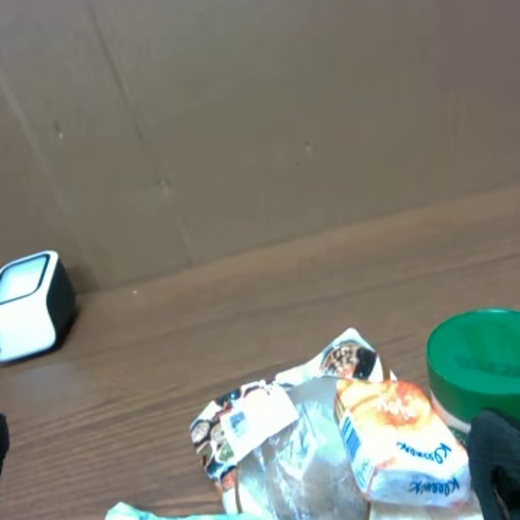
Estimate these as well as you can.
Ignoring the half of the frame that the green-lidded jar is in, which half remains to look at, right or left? left
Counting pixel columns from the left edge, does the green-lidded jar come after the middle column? yes
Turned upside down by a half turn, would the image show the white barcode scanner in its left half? no
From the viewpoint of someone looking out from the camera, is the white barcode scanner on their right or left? left
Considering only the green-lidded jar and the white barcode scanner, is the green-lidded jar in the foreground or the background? the foreground
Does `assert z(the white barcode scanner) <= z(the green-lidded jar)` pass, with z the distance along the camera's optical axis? no
